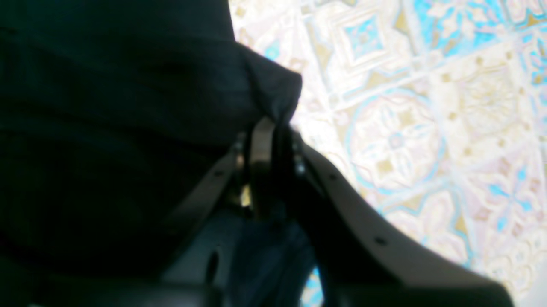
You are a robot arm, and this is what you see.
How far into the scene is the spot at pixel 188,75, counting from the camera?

15.7 cm

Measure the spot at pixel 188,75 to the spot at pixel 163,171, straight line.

6.7 cm

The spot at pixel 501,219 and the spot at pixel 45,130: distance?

36.8 cm

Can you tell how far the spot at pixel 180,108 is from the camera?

15.8 cm

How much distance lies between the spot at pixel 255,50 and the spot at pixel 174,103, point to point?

7.3 cm

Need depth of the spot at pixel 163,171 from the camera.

15.9 cm

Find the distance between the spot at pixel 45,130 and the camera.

15.0 cm

